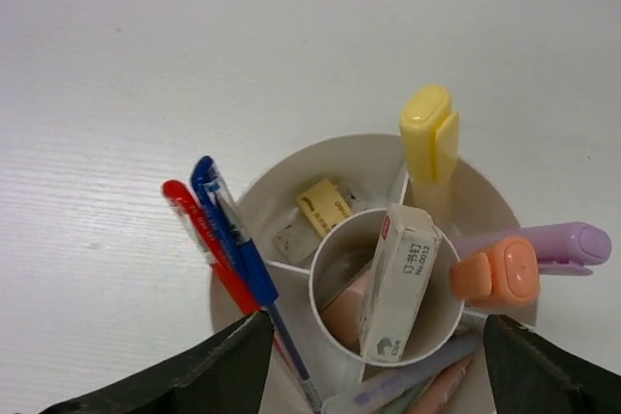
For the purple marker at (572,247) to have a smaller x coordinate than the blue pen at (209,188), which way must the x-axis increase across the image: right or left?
left
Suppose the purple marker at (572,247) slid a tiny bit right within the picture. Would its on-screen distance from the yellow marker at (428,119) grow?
yes
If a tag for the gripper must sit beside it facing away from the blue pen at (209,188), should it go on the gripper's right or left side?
right
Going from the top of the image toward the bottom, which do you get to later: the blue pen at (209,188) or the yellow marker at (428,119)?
the blue pen
